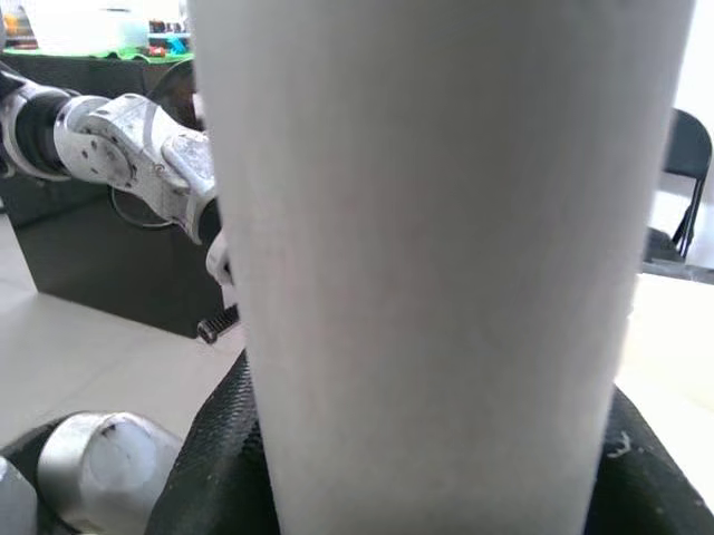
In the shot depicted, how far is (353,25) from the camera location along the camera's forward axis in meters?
0.041

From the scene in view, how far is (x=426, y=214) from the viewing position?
0.148 feet

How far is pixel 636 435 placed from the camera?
0.215 ft

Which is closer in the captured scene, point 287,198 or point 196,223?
point 287,198

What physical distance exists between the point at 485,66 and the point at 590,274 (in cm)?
2.5

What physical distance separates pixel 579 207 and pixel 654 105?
1.2cm

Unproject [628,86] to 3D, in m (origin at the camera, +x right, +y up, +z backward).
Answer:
(0.026, 0.017, -0.042)

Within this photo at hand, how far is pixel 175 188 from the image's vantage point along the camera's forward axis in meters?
0.299

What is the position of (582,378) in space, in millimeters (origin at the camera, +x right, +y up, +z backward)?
(28, -14, -54)

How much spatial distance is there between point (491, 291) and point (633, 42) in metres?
0.026

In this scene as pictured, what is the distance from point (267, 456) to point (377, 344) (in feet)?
0.080

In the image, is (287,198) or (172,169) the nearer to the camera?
(287,198)

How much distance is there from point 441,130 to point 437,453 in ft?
0.126

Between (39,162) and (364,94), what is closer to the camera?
(364,94)

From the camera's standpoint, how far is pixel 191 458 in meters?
0.060

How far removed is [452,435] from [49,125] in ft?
1.207

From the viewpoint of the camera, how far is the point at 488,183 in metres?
0.044

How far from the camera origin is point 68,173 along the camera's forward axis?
1.084ft

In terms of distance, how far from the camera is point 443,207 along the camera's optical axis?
4.5cm

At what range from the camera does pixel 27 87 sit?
0.329m

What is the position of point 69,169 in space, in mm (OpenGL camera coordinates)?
(-205, 66, -324)
